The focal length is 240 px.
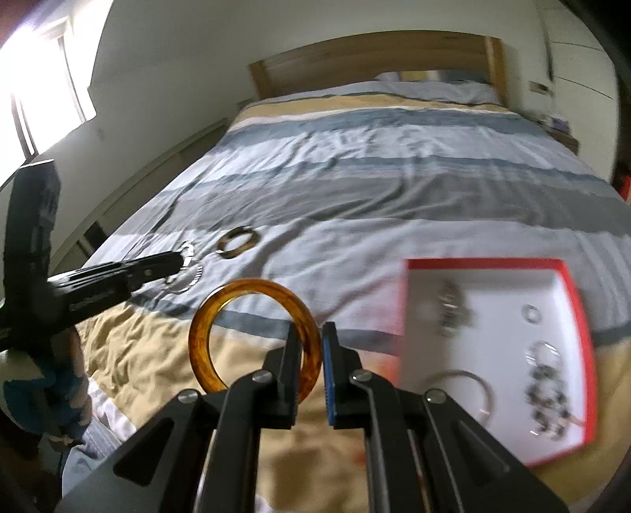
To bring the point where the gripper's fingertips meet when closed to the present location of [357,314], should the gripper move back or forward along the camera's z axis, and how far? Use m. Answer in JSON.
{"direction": "forward", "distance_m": 0.121}

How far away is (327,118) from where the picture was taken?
955mm

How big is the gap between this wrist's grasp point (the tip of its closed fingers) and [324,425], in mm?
108

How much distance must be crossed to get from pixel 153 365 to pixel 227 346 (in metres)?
0.119

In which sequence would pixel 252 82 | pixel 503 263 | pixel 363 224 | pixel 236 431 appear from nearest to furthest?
pixel 236 431 < pixel 503 263 < pixel 363 224 < pixel 252 82

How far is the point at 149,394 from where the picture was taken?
0.221 metres

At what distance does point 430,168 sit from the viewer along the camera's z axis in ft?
1.407

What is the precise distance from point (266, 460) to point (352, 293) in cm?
19.6

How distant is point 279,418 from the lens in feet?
0.205

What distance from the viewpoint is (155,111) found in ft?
3.833

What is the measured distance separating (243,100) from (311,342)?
2.195 meters

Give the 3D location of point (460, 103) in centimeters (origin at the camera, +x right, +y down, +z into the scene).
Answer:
(79.7, -87.2, 90.3)

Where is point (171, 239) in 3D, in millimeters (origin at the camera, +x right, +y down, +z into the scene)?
(-320, -59, 484)

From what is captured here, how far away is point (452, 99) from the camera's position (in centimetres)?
92.5

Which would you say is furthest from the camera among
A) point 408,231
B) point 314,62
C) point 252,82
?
point 252,82

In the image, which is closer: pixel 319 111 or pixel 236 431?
pixel 236 431

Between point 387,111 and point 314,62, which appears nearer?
point 387,111

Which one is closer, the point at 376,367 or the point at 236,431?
the point at 236,431

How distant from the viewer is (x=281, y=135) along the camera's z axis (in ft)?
2.969

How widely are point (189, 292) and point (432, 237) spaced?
1.196ft

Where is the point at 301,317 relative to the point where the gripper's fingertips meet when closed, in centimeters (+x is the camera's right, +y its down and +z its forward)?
(-0.6, -1.1, -1.3)

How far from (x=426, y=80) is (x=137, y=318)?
1.741 meters

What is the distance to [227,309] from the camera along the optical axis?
0.298m

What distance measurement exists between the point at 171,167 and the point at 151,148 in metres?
0.235

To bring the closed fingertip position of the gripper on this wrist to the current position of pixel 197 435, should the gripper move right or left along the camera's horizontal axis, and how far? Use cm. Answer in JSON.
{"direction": "left", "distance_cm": 3.4}

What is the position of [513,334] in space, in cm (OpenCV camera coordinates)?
(20.4, 7.0, 17.4)

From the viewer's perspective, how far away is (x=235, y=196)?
0.546 meters
